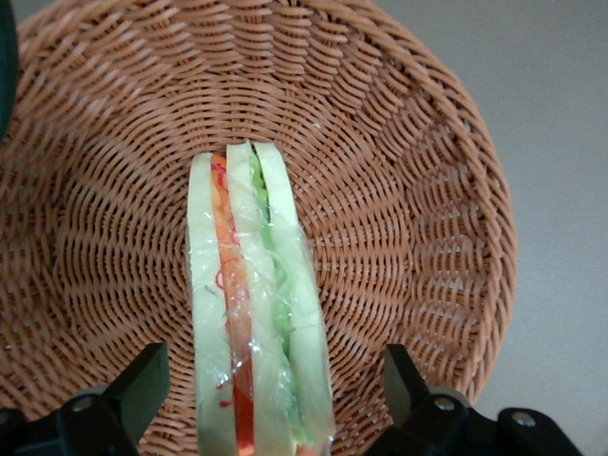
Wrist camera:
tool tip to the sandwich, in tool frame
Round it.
Roughly 1 centimeter to the left, 3 centimeters up and 2 centimeters back.
